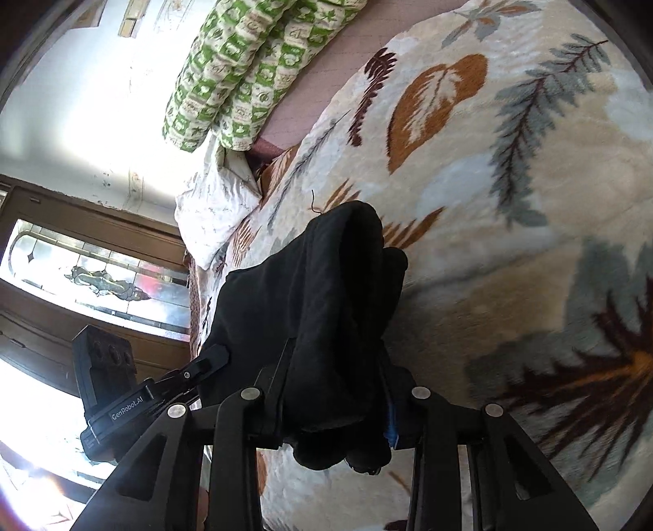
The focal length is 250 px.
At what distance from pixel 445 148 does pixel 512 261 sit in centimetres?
10.8

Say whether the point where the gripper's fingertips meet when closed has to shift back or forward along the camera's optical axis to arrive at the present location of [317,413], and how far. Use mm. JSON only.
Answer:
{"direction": "back", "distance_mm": 55}

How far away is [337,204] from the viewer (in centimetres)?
27.0

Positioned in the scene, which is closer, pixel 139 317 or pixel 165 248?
pixel 139 317

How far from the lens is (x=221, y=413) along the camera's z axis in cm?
6.3

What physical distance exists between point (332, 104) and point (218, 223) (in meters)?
0.377

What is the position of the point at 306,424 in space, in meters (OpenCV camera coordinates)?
(-0.009, 0.048, 0.075)

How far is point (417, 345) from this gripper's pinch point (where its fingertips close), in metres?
0.054

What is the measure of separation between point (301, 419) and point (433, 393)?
0.045 meters

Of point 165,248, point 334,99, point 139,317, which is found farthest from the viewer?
point 165,248

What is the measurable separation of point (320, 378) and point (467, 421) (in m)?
0.051

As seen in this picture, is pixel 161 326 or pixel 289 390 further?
pixel 161 326

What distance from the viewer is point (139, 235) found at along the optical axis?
1015 mm

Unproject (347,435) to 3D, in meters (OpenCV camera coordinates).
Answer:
(0.006, 0.066, 0.093)

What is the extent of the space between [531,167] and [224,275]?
65.9 centimetres

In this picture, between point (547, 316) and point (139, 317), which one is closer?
point (547, 316)

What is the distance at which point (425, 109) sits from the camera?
18.9 centimetres

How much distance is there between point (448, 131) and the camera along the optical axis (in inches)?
6.41

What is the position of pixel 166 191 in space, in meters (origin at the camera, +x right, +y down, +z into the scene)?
(-0.859, -0.462, 1.029)

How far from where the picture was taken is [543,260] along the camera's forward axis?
0.095 metres

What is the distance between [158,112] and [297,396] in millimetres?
1079

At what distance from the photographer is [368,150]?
248 millimetres

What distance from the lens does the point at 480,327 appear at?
0.386 feet

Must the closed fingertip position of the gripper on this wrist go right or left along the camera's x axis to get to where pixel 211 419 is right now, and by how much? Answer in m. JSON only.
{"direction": "left", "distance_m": 0.041}

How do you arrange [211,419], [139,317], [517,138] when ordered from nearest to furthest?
[211,419] < [517,138] < [139,317]

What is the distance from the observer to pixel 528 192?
106mm

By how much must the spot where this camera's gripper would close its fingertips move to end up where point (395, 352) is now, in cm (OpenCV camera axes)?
(4.0, 1.1, 3.0)
